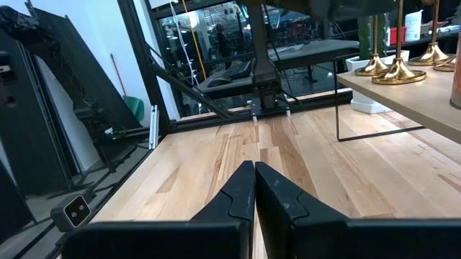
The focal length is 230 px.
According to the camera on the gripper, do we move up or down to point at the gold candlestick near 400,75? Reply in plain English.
That's a move up.
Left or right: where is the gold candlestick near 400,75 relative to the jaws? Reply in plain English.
Hmm, right.
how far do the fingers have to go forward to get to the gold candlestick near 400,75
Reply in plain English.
Roughly 25.2 cm ahead of the tips.
